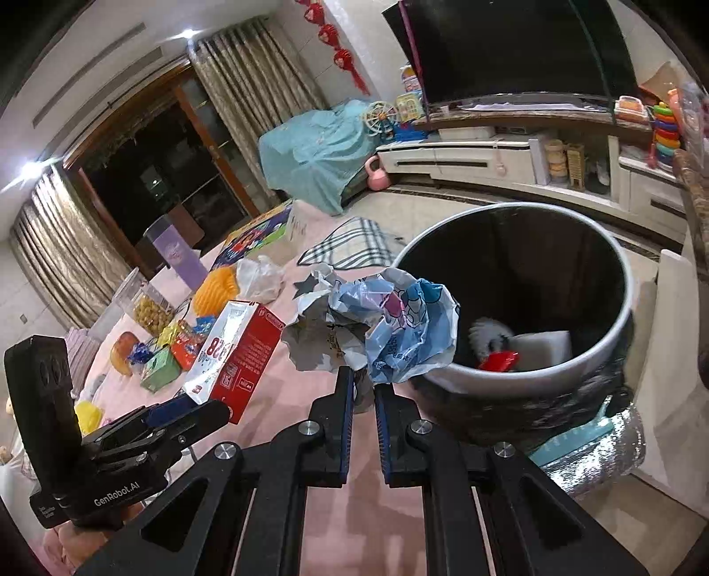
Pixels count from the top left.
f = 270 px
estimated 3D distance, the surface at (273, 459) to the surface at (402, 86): 211.1 cm
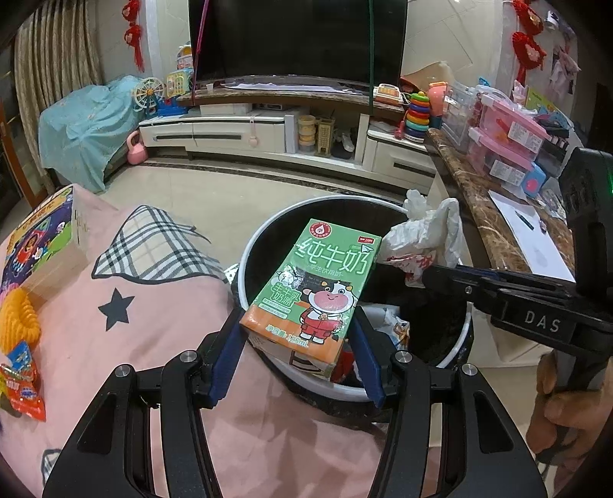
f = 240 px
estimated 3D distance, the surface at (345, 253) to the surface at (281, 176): 116.9 cm
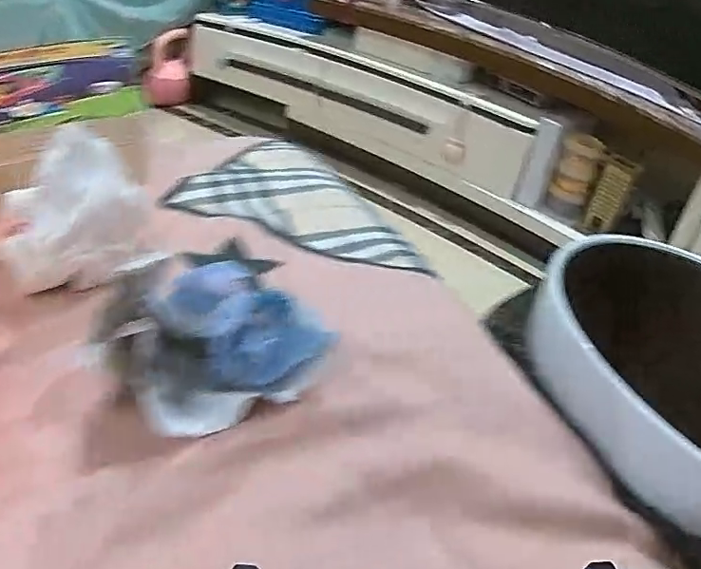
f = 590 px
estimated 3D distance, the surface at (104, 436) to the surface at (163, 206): 15.0 cm
